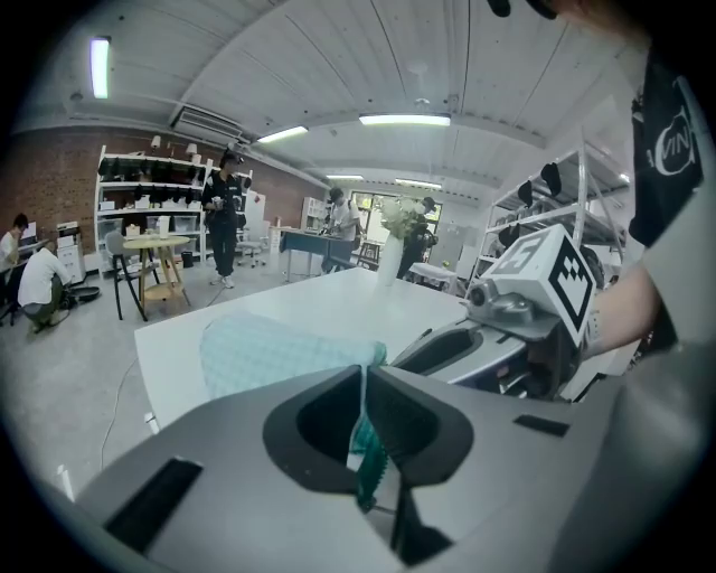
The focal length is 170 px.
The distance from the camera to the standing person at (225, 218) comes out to 1.70 meters.
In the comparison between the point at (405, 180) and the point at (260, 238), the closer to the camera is the point at (260, 238).
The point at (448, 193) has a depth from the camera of 4.72 meters.
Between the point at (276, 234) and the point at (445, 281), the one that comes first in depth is the point at (445, 281).
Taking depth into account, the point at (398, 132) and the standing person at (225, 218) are 3.14 meters apart.
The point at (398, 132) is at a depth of 2.39 meters.
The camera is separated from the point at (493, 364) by 0.09 meters.
